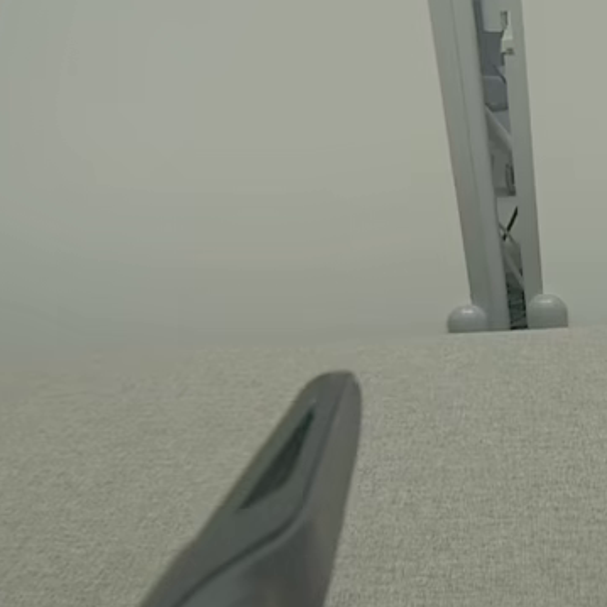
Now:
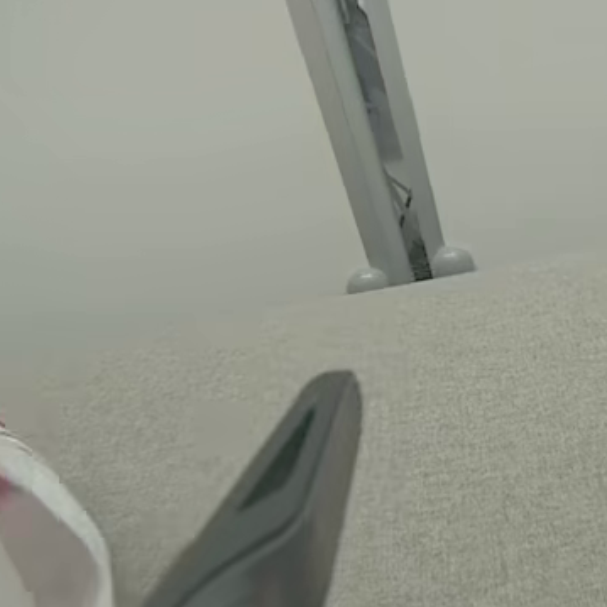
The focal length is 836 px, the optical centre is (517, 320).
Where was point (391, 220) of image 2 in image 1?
[497, 255]
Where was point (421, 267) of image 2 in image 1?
[517, 310]
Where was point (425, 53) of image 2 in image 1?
[550, 115]
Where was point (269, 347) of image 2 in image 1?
[407, 374]
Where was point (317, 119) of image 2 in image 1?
[443, 163]
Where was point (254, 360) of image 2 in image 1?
[395, 385]
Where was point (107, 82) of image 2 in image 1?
[262, 109]
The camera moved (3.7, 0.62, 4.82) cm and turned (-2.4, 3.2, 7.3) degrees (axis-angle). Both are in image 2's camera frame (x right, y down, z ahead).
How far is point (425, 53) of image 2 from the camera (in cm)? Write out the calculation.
Match in image 1: (550, 115)
Lens distortion: small
Without the rotation = (550, 115) rotated by (2.4, -3.2, -7.3) degrees = (475, 78)
Disparity in x = 475 - 425 = 50 px
Pixels from centre = 475 - 517 = -42 px
Depth = (focal length * move right - pixels from centre * move ahead) / disparity = (836 * 3.7 - (-42) * 4.82) / 50 = (3093.2 - (-202.44)) / 50 = 3295.64 / 50 = 65.9 cm
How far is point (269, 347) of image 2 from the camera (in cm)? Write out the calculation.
Match in image 1: (407, 374)
Lens distortion: small
Without the rotation = (407, 374) rotated by (2.4, -3.2, -7.3) degrees = (365, 356)
Disparity in x = 365 - 269 = 96 px
Pixels from centre = 365 - 517 = -152 px
Depth = (focal length * move right - pixels from centre * move ahead) / disparity = (836 * 3.7 - (-152) * 4.82) / 96 = (3093.2 - (-732.64)) / 96 = 3825.84 / 96 = 39.9 cm
